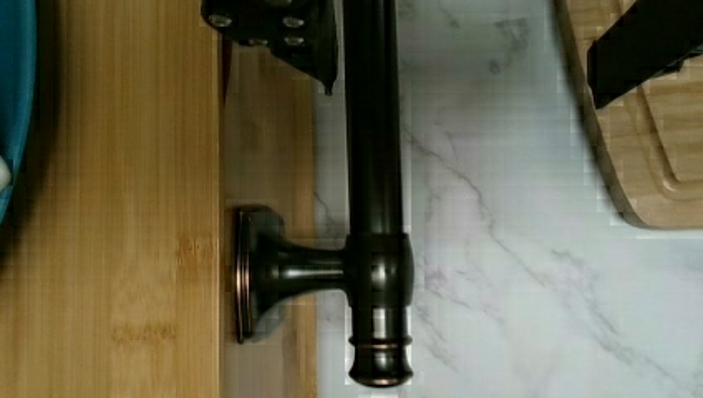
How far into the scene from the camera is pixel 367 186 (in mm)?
195

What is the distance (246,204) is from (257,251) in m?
0.021

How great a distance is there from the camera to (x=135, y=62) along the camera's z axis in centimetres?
17.0

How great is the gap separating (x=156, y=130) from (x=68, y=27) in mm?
49

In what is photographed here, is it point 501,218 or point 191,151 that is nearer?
point 191,151

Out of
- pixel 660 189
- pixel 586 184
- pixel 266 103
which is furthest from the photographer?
pixel 586 184

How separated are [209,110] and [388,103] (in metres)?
0.069

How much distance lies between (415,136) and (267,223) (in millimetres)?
117

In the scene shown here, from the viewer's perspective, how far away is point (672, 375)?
256 millimetres

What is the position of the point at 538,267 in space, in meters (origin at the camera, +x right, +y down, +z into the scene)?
(0.094, 0.039, 0.270)

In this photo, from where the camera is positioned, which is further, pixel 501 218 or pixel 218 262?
pixel 501 218

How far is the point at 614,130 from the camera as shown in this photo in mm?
252

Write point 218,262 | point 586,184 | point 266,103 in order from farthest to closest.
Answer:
1. point 586,184
2. point 266,103
3. point 218,262

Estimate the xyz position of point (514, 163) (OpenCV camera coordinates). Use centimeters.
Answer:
(8.4, -1.6, 27.6)

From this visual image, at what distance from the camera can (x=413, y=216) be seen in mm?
283

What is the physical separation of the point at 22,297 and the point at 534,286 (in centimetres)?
22.8

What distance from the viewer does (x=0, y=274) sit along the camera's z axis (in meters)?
0.172

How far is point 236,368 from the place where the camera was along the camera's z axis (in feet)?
0.583

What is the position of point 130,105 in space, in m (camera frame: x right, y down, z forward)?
(-0.075, -0.029, 0.169)

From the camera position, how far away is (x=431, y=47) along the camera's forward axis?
11.36 inches

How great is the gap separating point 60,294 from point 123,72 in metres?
0.076

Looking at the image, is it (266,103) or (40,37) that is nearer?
(40,37)

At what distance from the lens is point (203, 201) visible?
0.534 ft
